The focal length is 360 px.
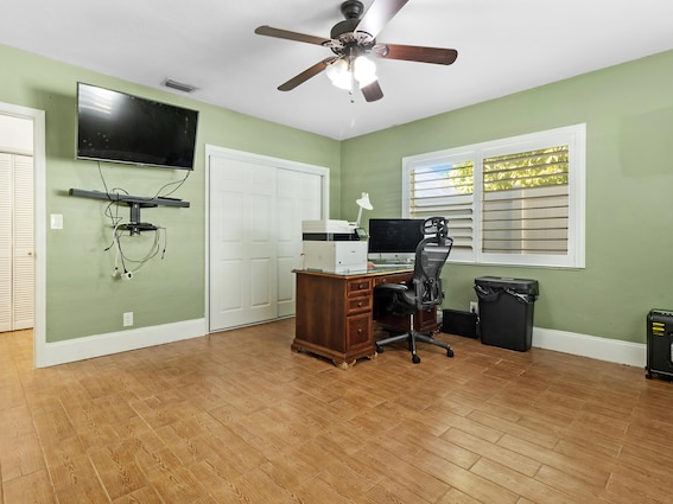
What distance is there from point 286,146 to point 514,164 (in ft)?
9.10

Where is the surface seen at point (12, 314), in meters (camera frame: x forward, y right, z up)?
(4.16, -3.79, -0.74)

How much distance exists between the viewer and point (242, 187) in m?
4.40

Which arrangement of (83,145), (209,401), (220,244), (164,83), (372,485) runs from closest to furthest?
(372,485)
(209,401)
(83,145)
(164,83)
(220,244)

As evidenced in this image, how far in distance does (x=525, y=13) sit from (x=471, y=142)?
5.64ft

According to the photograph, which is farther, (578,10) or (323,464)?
(578,10)

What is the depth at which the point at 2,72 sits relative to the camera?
2806 millimetres

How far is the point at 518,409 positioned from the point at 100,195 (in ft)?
12.3

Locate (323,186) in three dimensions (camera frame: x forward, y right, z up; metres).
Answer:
(5.38, -0.20, 0.97)

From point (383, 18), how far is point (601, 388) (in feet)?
9.57

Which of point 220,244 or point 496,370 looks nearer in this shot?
point 496,370

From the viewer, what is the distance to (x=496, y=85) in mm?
3612

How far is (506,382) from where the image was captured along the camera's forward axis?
2.81 m

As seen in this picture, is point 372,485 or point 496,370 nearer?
point 372,485

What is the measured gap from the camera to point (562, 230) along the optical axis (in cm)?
353

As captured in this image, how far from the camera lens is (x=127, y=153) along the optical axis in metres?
3.21

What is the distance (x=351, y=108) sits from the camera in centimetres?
420

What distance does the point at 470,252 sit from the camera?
4.16m

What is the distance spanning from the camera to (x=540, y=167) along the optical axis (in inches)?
144

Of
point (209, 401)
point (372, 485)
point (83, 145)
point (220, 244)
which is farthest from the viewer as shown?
point (220, 244)

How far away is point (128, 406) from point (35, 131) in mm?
2411

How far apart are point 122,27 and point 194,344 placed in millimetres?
2812

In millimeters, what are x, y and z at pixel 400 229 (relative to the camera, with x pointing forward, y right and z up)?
(4138, 724, 255)
